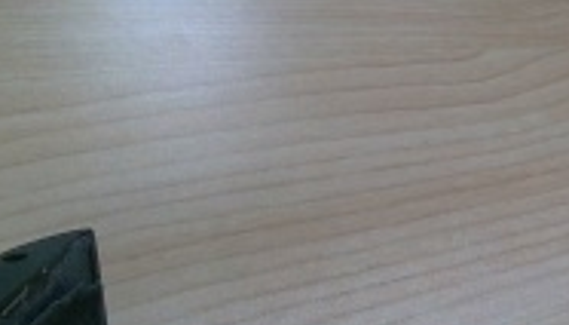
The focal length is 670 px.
the spot at (255, 320) depth estimate:
13.0 cm.
distant one of the spot at (154, 133), the spot at (282, 298):
The spot at (154, 133).
the spot at (273, 127)-the spot at (19, 323) closer to camera:
The spot at (19, 323).
